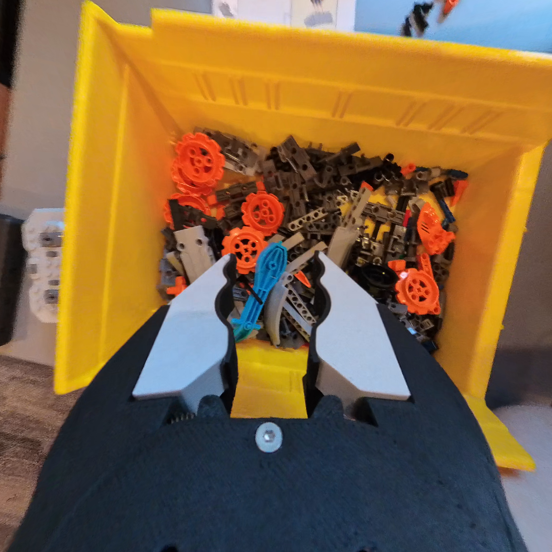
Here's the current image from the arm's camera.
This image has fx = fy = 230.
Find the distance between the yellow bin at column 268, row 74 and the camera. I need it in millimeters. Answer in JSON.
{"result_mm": 141}
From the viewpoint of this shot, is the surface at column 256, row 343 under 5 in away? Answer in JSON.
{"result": false}
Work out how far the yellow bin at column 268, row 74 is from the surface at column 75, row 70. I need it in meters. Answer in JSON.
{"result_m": 0.215}
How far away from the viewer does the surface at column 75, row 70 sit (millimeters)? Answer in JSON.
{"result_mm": 220}
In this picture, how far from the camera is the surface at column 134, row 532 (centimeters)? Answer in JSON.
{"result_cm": 3.9}
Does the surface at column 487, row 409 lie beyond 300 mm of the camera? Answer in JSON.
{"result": false}
